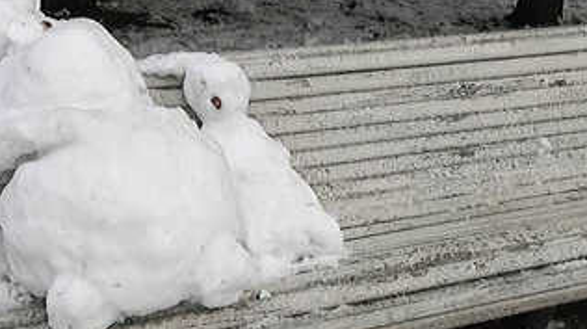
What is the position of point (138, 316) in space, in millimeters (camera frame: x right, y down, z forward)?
(-389, 383, 2422)

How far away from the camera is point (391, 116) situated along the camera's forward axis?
129 inches

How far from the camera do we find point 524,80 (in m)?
3.52

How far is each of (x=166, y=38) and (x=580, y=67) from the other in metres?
2.68

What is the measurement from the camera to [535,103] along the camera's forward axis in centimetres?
351

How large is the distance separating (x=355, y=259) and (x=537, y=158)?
1019 mm

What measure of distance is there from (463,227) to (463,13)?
3.98 metres

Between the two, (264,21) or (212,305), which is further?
(264,21)

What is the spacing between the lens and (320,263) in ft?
9.05

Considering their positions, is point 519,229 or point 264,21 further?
point 264,21

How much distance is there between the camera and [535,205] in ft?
10.8

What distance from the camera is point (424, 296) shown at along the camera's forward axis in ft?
8.73

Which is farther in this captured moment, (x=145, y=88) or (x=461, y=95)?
(x=461, y=95)

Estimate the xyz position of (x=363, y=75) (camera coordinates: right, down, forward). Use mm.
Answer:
(239, -305, 3277)

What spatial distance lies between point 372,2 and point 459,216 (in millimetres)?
3861

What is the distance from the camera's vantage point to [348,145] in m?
3.20

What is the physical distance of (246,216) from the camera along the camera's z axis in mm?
2755

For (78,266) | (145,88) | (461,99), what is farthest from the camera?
(461,99)

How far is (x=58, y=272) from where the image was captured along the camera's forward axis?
7.58ft

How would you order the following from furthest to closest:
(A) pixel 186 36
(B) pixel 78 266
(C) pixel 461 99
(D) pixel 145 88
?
1. (A) pixel 186 36
2. (C) pixel 461 99
3. (D) pixel 145 88
4. (B) pixel 78 266

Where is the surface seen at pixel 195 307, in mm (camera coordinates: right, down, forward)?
(-252, 371, 2493)

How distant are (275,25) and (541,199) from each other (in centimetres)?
302

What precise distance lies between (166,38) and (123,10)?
0.60 meters
